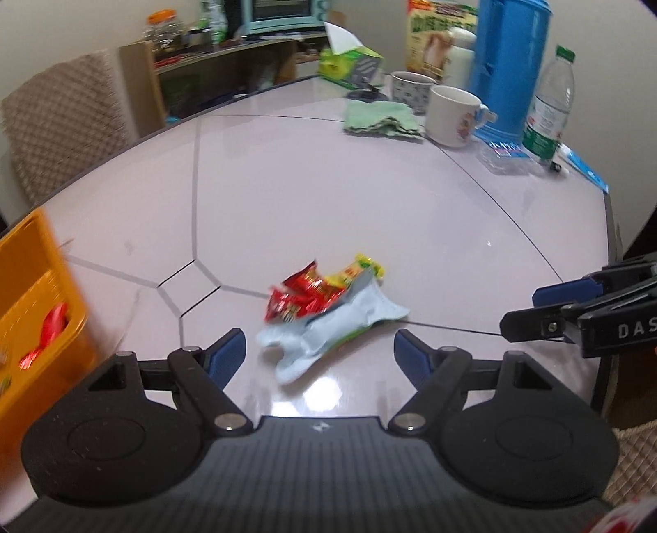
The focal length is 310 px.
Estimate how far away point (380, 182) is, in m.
0.369
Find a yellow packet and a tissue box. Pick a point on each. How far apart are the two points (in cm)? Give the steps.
Yellow packet: at (341, 280), depth ~ 24.8 cm
Tissue box: at (352, 69), depth ~ 54.8 cm
Gap in the image plane ~ 41.6 cm
Depth gap = 54.8 - 24.8 = 30.0 cm
Total distance = sqrt(gap in the image plane**2 + depth gap**2) = sqrt(41.6**2 + 30.0**2) = 51.3 cm
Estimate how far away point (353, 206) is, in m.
0.335
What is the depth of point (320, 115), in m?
0.510
